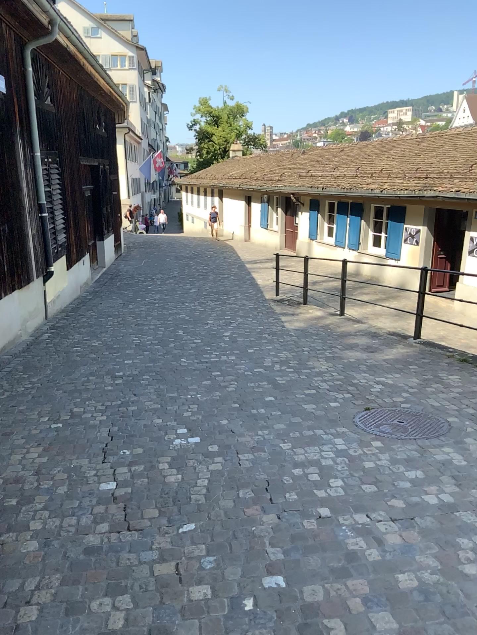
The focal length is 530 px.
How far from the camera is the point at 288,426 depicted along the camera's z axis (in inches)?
163

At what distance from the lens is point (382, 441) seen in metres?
3.81

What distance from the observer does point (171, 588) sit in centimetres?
233

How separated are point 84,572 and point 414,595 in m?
1.47

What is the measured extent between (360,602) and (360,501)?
839 mm

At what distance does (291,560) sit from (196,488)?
2.93 ft

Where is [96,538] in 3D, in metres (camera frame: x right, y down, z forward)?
(-0.73, 1.14, 2.72)

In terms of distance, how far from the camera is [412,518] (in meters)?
2.80

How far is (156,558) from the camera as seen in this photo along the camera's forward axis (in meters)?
2.55

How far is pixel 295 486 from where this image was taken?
3193 millimetres

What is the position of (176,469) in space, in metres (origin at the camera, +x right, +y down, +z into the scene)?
(-0.41, 1.01, 3.48)

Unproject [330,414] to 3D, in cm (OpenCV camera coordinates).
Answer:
(75, 82, 439)

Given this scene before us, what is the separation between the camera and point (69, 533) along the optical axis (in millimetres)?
2766

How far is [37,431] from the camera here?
4191 mm

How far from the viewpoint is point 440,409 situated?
439 centimetres
